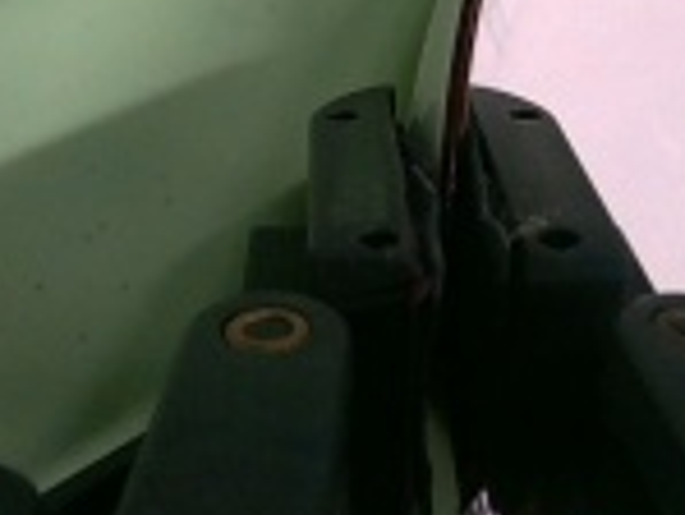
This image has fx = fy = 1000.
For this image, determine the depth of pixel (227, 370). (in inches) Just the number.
3
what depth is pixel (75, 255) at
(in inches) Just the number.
4
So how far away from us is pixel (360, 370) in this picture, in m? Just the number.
0.08
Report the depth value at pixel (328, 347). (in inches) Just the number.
3
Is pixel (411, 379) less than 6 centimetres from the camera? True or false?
false
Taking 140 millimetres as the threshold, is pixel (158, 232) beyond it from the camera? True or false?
false
